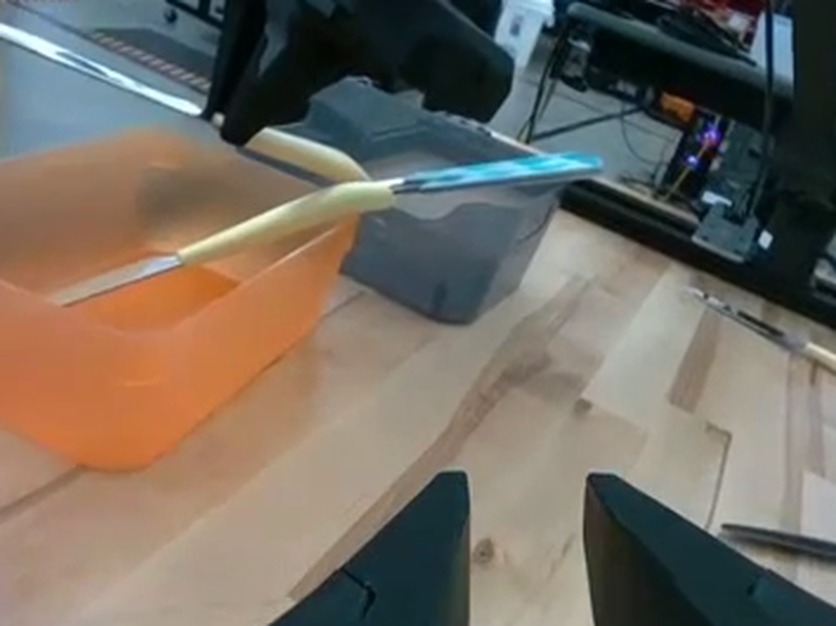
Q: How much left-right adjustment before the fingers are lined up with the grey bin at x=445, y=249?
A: left by 2.0 cm
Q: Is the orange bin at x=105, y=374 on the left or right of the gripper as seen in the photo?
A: left
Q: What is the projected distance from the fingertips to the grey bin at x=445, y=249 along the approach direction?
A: 34.5 cm
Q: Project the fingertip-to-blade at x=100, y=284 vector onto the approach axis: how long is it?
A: 24.7 cm
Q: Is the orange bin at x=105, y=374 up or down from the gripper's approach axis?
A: down
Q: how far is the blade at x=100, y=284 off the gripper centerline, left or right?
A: left by 17.7 cm
